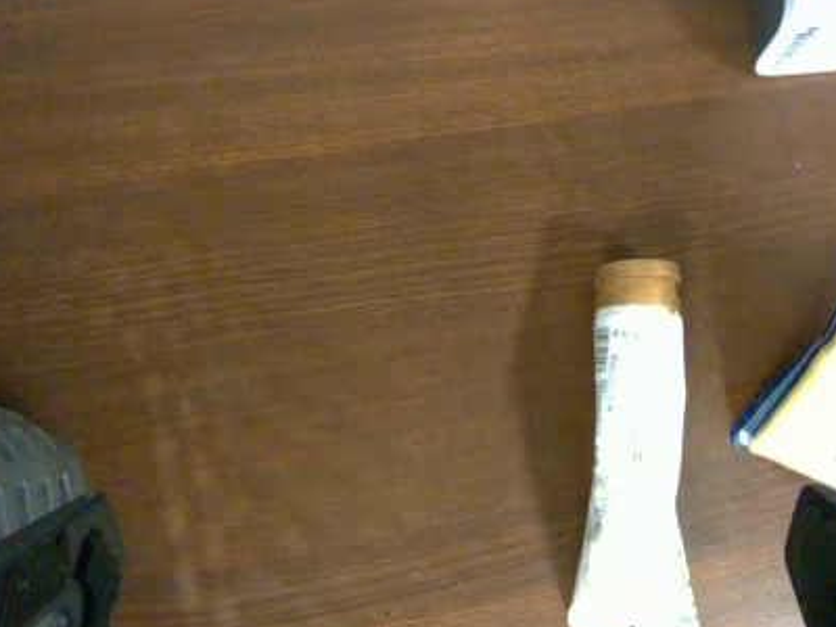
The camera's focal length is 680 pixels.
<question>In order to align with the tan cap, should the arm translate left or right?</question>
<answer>Right</answer>
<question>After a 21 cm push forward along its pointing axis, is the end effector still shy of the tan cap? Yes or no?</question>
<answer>Yes</answer>
